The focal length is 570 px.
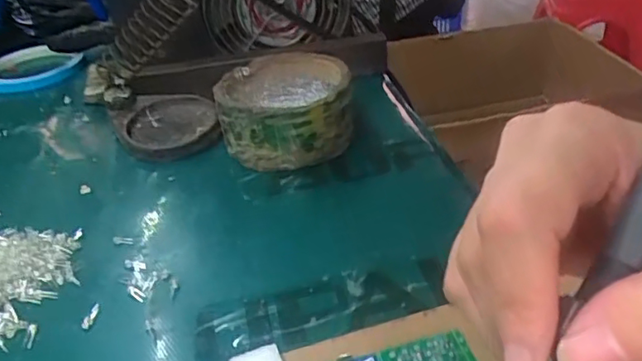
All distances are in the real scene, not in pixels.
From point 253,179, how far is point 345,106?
7.5 cm

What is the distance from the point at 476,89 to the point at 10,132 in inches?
32.88

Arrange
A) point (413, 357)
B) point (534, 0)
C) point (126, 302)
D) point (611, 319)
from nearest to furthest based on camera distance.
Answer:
point (611, 319) < point (413, 357) < point (126, 302) < point (534, 0)

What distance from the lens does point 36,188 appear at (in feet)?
1.18

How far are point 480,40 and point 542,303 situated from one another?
3.081 feet

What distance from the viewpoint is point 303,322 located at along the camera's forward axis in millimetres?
262

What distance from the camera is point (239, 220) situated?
1.079ft

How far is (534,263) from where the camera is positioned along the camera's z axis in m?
0.14

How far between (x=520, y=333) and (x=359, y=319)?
0.13m

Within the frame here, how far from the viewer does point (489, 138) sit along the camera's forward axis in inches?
31.08

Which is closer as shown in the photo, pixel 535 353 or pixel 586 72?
pixel 535 353

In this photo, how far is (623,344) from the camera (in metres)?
0.13

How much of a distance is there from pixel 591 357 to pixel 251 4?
13.94 inches

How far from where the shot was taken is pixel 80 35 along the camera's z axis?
0.47 meters

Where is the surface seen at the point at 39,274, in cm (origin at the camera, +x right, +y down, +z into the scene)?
(-14.6, 4.9, 29.5)

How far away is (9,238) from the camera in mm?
314

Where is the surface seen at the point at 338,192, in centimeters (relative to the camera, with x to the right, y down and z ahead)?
(1.1, 0.7, 34.3)

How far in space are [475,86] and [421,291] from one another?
2.793ft

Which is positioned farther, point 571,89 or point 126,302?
point 571,89

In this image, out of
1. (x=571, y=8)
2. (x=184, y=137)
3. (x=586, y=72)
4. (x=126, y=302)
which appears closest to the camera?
(x=126, y=302)

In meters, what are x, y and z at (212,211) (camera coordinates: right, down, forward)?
(-0.064, 0.018, 0.334)

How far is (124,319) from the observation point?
0.887ft

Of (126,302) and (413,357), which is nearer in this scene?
(413,357)
